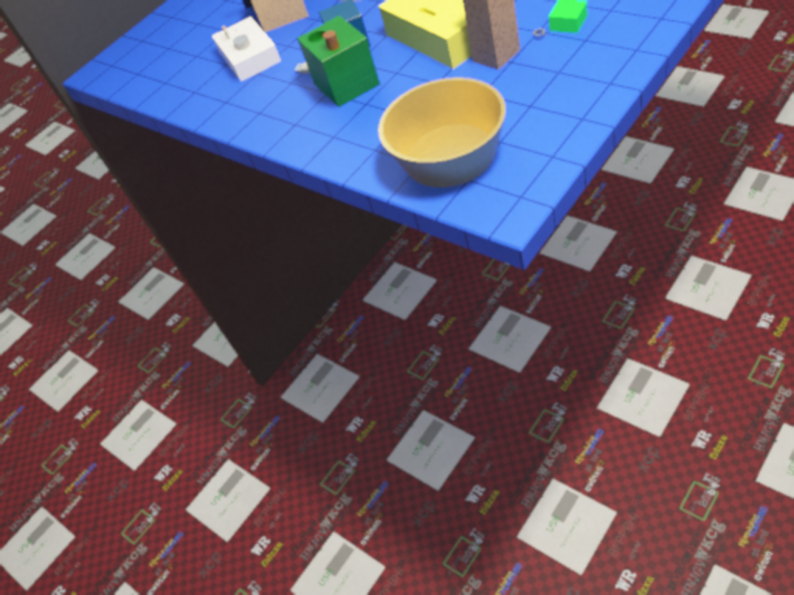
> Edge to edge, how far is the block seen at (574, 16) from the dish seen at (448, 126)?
about 16.0 centimetres
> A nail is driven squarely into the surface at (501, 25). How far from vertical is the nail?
about 90 deg
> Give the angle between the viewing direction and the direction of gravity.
about 41 deg
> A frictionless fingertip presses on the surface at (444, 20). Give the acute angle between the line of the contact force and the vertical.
about 0 deg
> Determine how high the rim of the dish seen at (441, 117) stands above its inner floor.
about 4.5 centimetres
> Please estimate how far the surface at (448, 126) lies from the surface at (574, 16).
about 19.8 centimetres
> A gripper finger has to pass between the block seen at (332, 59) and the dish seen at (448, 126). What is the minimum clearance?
about 10.0 centimetres
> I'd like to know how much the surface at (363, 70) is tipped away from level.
about 90 deg
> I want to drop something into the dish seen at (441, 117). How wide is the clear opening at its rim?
about 11.8 centimetres
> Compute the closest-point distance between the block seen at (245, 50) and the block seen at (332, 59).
about 7.9 centimetres
